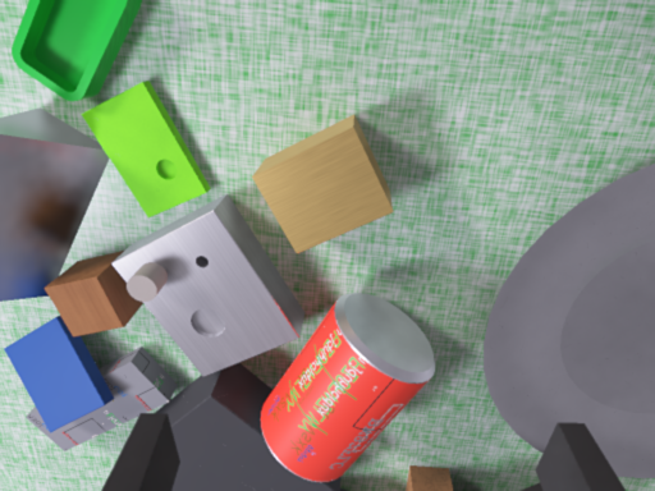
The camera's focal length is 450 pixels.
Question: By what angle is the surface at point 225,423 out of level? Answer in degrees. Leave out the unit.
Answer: 0

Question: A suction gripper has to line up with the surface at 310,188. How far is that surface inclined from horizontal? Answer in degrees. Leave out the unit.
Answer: 0

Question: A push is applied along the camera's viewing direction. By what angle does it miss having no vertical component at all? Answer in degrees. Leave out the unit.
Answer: 64

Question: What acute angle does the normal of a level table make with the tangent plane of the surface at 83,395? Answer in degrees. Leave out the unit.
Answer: 70

